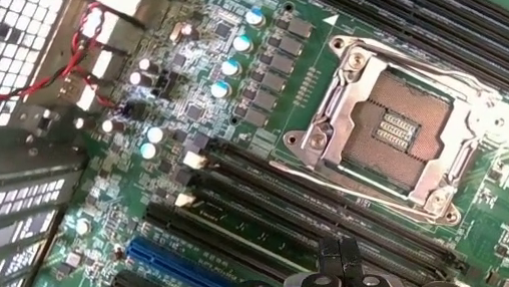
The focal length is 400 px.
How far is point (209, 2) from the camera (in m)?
0.21
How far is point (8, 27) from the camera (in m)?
0.15
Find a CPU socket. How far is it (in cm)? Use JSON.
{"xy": [395, 131], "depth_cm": 20.8}
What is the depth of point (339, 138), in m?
0.20
